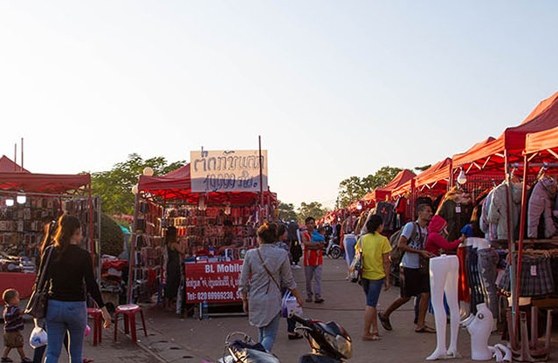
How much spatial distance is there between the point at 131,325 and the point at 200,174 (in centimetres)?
451

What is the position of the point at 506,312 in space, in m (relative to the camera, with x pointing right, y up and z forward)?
(3.00, -1.77, 9.41)

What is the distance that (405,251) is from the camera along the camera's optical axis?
11001 millimetres

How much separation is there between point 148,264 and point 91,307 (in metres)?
3.65

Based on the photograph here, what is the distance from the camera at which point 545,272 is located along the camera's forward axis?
8759 millimetres

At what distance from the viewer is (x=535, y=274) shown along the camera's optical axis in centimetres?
872

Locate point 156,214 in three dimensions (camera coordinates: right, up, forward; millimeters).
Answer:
(-2836, -773, 15807)

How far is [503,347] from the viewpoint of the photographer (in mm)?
8716

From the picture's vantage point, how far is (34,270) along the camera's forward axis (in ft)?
41.5

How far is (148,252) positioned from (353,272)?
17.4 ft

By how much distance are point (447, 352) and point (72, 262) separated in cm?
504

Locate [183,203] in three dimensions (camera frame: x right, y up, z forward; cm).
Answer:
(-236, -57, 1692)

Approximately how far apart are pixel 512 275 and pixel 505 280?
0.14 m

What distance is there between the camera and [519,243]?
8726 mm

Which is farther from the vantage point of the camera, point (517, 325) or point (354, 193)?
point (354, 193)

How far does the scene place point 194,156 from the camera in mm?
13795

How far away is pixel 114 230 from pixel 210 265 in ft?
37.3

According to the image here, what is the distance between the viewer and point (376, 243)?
10511 mm

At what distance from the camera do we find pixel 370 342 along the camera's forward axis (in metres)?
10.1
